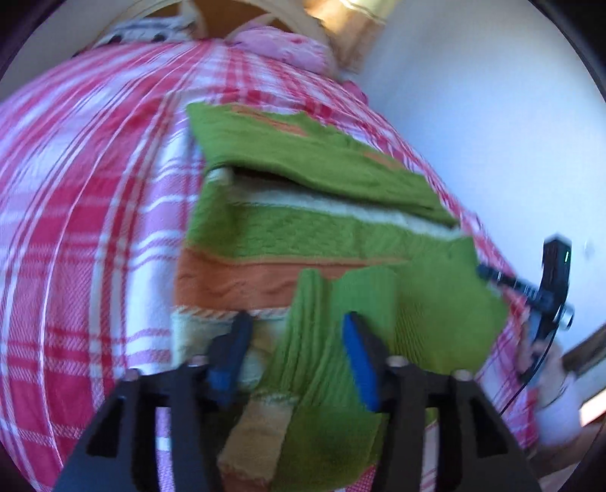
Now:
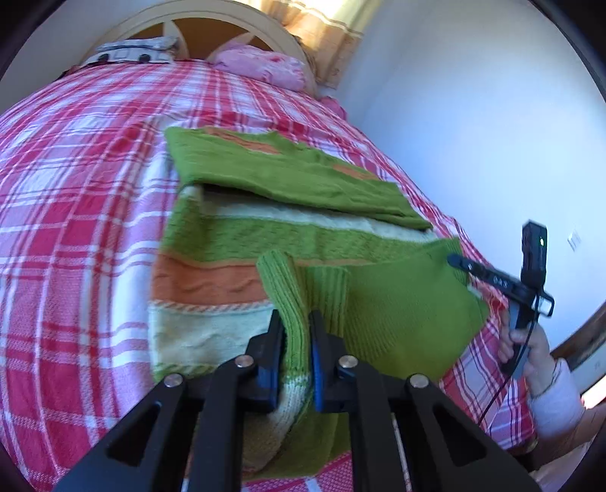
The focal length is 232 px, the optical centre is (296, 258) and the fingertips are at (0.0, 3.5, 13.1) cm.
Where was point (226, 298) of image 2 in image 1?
[260, 301]
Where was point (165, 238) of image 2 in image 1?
[191, 231]
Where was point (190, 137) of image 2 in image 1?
[215, 114]
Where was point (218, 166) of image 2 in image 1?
[251, 147]
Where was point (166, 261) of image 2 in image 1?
[191, 258]
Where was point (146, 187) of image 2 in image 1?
[165, 168]
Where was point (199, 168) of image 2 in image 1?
[230, 149]
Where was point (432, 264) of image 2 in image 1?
[460, 263]
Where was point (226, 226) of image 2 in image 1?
[259, 216]
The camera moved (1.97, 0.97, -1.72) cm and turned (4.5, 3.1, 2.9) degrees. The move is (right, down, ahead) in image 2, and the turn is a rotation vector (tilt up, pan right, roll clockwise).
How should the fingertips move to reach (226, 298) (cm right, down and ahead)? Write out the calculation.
In image 1: (260, 301)
Lens distortion: too large to triangulate
Estimated depth ≈ 13.9 cm
Right of the camera = (x − centre x) × depth ÷ focal length = (226 − 296) × 13.9 ÷ 232 = -4.2 cm
Down from the camera = (y − centre y) × depth ÷ focal length = (298 − 258) × 13.9 ÷ 232 = 2.4 cm
Offset = (right, down, depth) − fingertips = (-4.2, 2.4, 13.9) − (0.0, 3.5, 13.1) = (-4.2, -1.1, 0.8) cm
Between the fingers? maybe
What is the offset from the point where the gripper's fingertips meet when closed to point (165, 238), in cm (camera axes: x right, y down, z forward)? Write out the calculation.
In image 1: (191, 231)
Lens distortion: significant, but it mostly cancels in the depth
Without the rotation = (191, 231) rotated by (-4.5, -3.1, -2.9) degrees = (175, 255)
Shift in y = 255 − 238 = 17 px
Pixels from centre = 255 − 258 = -3 px
Depth = (focal length × move down − pixels from centre × move ahead) ÷ shift = (232 × 0.97 − (-3) × (-1.72)) ÷ 17 = (225.04 − 5.16) ÷ 17 = 219.88 ÷ 17 = 12.9 cm
Right of the camera ≈ -8.2 cm
Down from the camera ≈ -1.2 cm
Offset = (right, down, depth) − fingertips = (-8.2, -1.2, 12.9) − (0.0, 3.5, 13.1) = (-8.2, -4.7, -0.2) cm
Between the fingers? no
